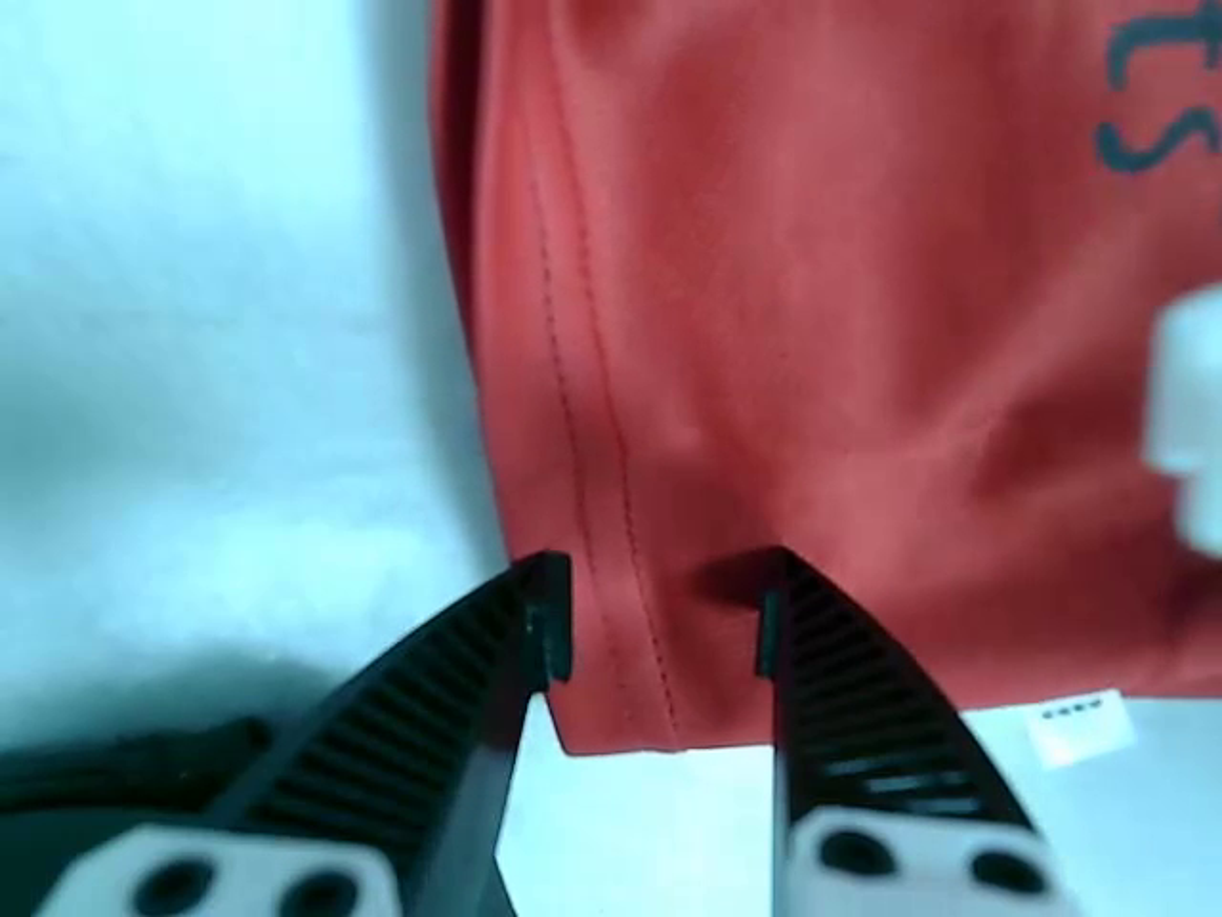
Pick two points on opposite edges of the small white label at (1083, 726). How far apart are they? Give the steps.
Real span ≈ 1.7 cm
Opposite edges: (1034, 743), (1126, 712)
Apparent span = √((1126 − 1034)² + (743 − 712)²) = 97 px
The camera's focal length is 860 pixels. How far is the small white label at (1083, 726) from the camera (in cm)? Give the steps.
Distance = focal length × real span ÷ apparent span = 860 × 1.7 ÷ 97 = 15.1 cm
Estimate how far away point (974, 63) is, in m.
0.11
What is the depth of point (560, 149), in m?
0.10
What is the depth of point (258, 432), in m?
0.12
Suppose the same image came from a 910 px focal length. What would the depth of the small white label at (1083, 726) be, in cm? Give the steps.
Distance = focal length × real span ÷ apparent span = 910 × 1.7 ÷ 97 = 15.9 cm
